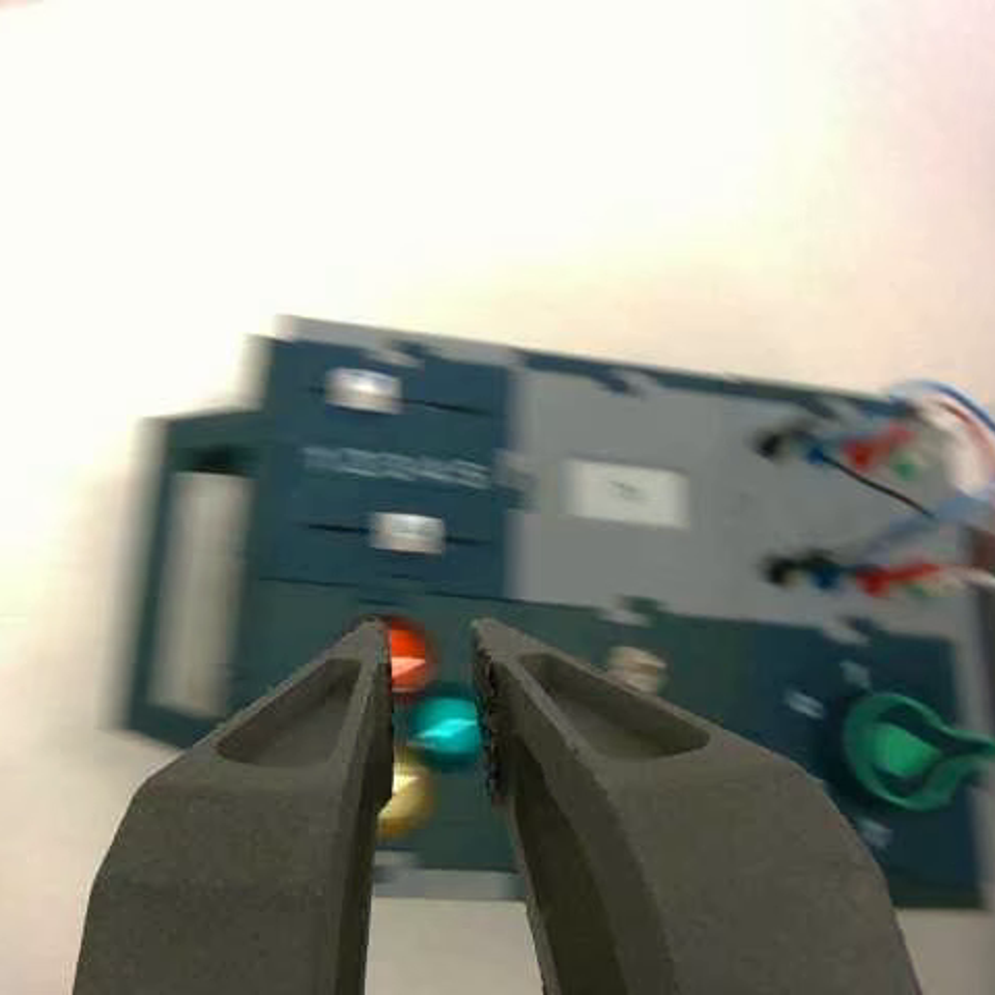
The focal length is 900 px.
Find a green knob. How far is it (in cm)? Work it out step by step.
Location: (915, 755)
Opposite edges: (847, 724), (962, 781)
Size in the image = sqrt((962 - 847)^2 + (781 - 724)^2) = 128 px
Real size ≈ 5.0 cm
Distance from the camera = focal length * real size / size in the image = 900 * 5.0 / 128 = 35.2 cm
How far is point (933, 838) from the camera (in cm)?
35.7
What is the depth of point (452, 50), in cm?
52.2
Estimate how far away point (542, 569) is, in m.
0.36
